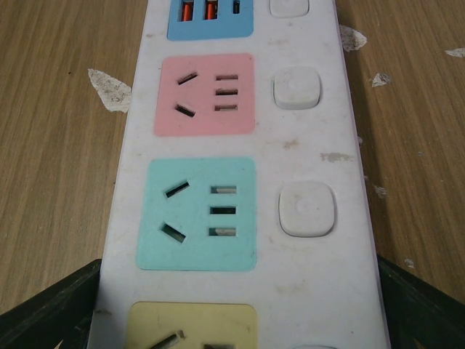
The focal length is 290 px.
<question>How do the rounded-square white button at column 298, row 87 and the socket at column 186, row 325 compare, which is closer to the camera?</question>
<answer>socket</answer>
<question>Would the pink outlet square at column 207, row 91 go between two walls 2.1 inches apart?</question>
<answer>Yes</answer>
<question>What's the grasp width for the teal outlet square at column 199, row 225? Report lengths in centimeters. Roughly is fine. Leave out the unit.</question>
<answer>3</answer>
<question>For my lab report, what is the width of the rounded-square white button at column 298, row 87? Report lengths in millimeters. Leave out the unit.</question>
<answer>15</answer>
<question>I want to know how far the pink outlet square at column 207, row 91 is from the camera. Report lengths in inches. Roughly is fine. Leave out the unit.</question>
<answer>4</answer>
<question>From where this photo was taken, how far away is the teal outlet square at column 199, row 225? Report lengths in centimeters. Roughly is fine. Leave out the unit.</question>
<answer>8</answer>
